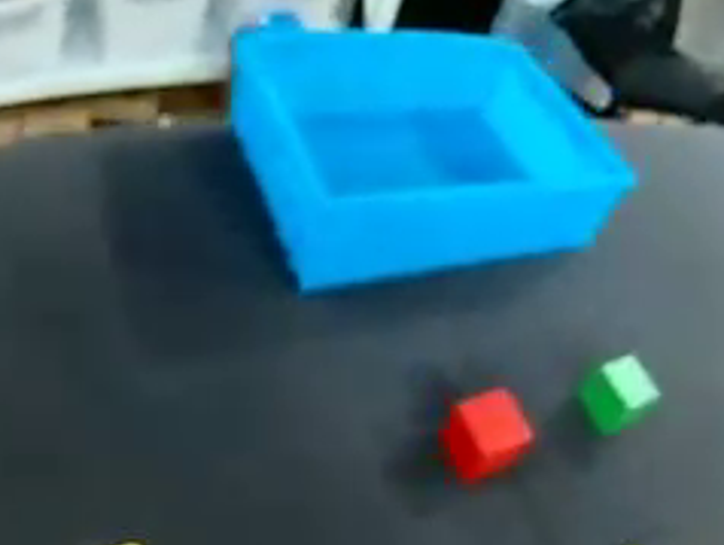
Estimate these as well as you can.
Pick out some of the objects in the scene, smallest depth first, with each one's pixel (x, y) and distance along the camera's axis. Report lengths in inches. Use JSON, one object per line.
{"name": "red cube", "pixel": [485, 433], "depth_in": 11.7}
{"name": "green cube", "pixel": [616, 394], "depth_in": 13.4}
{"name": "blue plastic bin", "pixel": [372, 156], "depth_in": 17.3}

